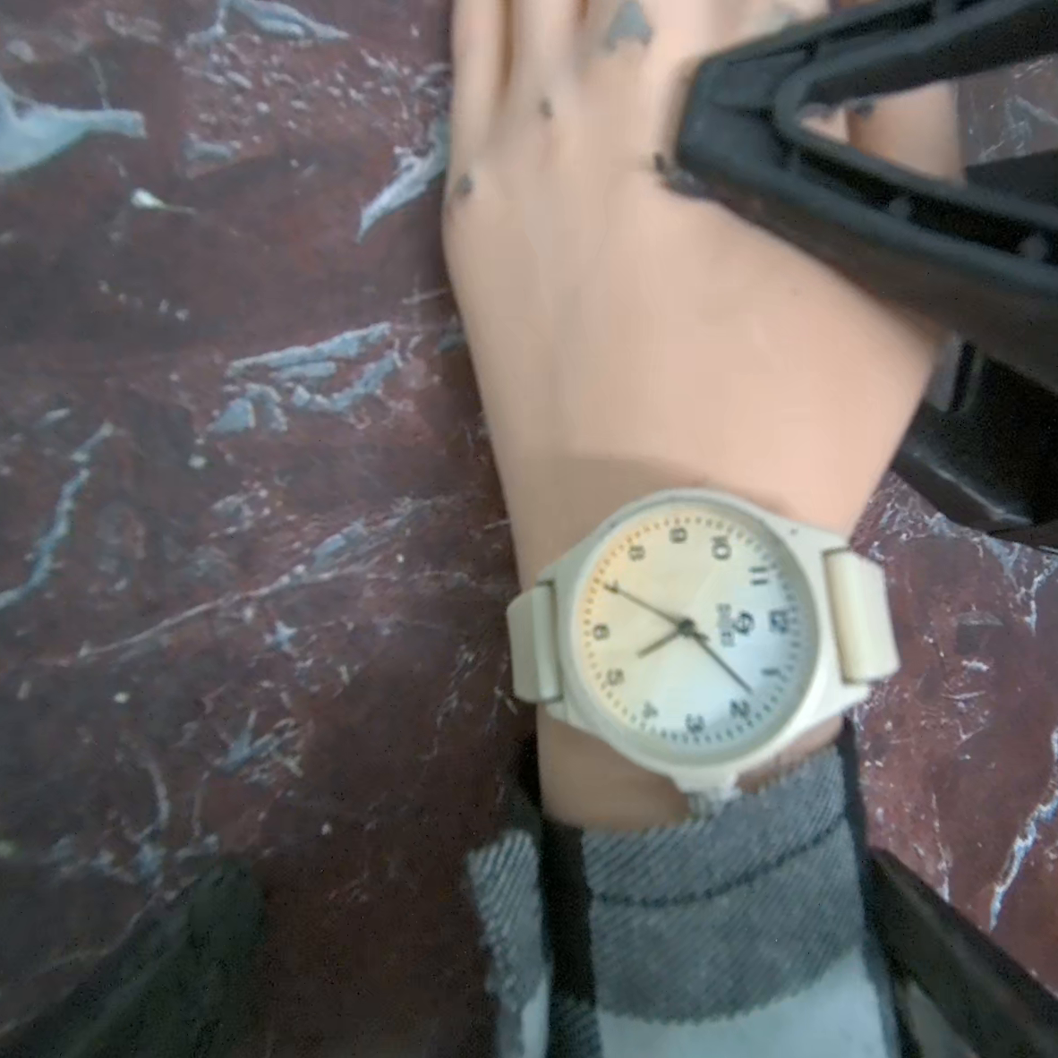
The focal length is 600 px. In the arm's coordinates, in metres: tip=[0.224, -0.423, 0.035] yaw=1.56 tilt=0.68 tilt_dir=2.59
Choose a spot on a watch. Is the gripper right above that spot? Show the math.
Watch: pixel (704, 632)
Where the gripper would land: (505, 830)
Gap right in the image ≈ 0.011 m
Gap up in the image ≈ 0.036 m
Image right, in the arm's axes = (cos(yaw), sin(yaw)) = (cos(1.56), sin(1.56)) = (0.011, 1.000)
Image up, in the arm's axes = (-sin(yaw), cos(yaw)) = (-1.000, 0.011)
Move = gap right × image right + gap up × image up = 0.011 × (0.011, 1.000) + 0.036 × (-1.000, 0.011) = (-0.036, 0.011) m
Goal = tip + move = (0.224, -0.423) + (-0.036, 0.011) = (0.188, -0.412) m
Distance to move = √((-0.036)² + 0.011²) = 0.038 m
Lined up (within 0.02 m)? 0.038 ≥ 0.02, so no
